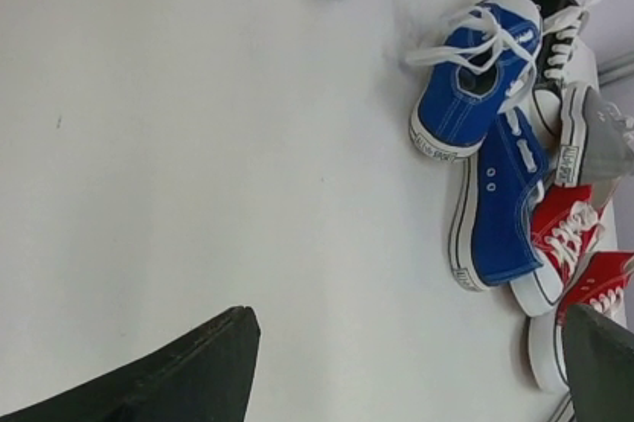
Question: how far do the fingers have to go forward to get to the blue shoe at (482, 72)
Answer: The forward offset of the blue shoe at (482, 72) from the gripper's fingertips along the gripper's pointing direction is 36.6 centimetres.

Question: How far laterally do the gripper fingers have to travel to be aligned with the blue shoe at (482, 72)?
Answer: The lateral offset of the blue shoe at (482, 72) from the gripper fingertips is 6.3 centimetres to the right.

